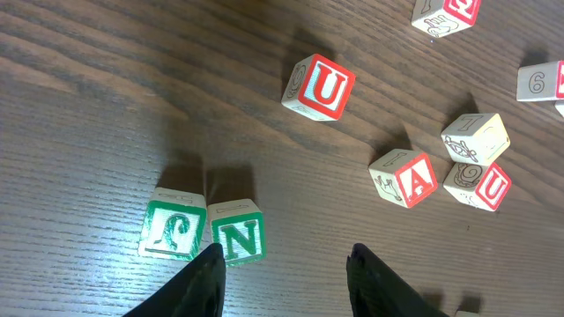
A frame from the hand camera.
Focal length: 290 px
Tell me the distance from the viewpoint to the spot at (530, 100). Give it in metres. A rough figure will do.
I'd estimate 0.25 m.
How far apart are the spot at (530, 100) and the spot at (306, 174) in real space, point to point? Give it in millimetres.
approx 219 mm
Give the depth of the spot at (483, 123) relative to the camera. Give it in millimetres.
212 mm.
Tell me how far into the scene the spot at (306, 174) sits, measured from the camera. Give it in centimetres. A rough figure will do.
20 cm or so.
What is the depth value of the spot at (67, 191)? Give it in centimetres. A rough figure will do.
16 cm from the camera.
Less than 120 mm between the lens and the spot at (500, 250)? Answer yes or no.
No
